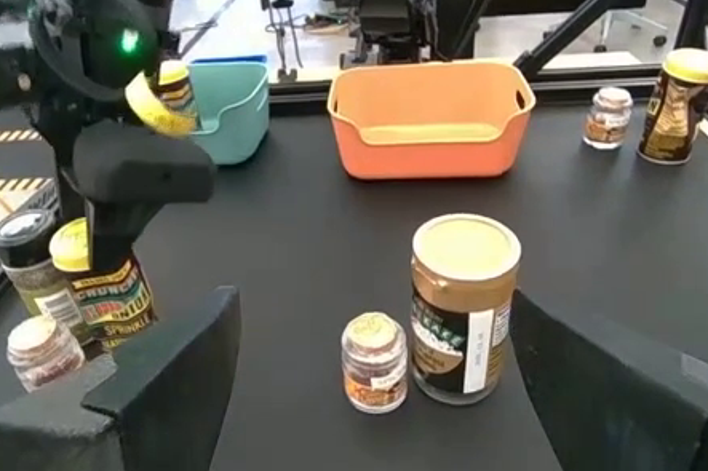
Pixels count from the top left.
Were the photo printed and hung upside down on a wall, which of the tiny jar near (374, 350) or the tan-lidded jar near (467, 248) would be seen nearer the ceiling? The tiny jar.
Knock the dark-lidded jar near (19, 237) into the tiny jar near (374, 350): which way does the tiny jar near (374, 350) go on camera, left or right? Right.
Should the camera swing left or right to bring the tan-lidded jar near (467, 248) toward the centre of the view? Right.
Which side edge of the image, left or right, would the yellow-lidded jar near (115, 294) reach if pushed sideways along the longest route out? Right.
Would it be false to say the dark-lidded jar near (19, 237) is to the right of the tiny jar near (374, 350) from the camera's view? Yes.
